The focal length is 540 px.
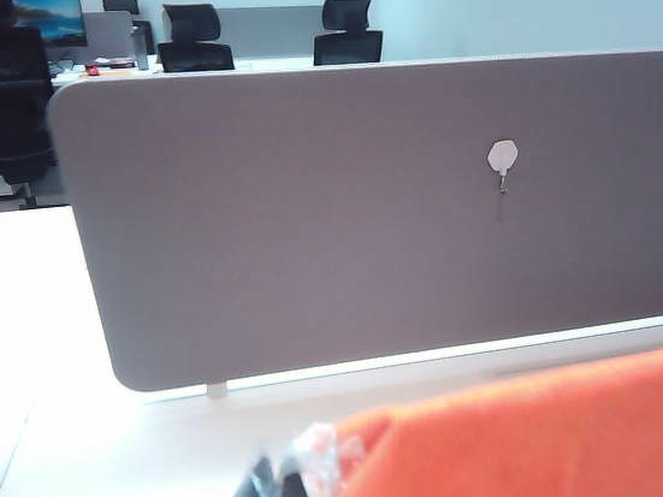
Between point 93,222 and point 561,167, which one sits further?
point 561,167

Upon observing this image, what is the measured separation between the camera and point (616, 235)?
629 mm

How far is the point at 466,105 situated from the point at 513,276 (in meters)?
0.210

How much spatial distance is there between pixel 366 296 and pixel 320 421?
14.1 centimetres

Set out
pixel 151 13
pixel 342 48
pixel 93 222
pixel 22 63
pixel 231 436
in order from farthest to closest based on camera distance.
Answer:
1. pixel 151 13
2. pixel 342 48
3. pixel 22 63
4. pixel 231 436
5. pixel 93 222

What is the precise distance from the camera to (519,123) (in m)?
0.542

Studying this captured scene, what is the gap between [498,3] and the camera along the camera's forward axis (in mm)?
2532

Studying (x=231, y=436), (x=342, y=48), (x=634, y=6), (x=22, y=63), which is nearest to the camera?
(x=231, y=436)

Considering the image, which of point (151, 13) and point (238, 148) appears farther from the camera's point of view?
point (151, 13)

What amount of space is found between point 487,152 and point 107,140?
35.4 centimetres

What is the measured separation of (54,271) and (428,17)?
2972 millimetres

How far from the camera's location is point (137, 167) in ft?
1.575

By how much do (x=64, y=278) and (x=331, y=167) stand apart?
580 millimetres

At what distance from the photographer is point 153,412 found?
0.589 metres

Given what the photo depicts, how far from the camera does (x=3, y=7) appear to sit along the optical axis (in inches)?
95.66

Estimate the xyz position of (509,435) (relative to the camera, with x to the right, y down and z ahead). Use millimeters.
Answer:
(82, 86, 250)

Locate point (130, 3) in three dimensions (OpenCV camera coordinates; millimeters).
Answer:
(-1363, -1664, 3765)

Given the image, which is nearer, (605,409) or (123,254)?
(605,409)

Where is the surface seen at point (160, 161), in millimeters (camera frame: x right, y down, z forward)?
(-150, -76, 482)

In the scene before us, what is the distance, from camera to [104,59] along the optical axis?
3.582 metres

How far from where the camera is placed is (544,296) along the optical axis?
645mm

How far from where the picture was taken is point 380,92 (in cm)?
49.8
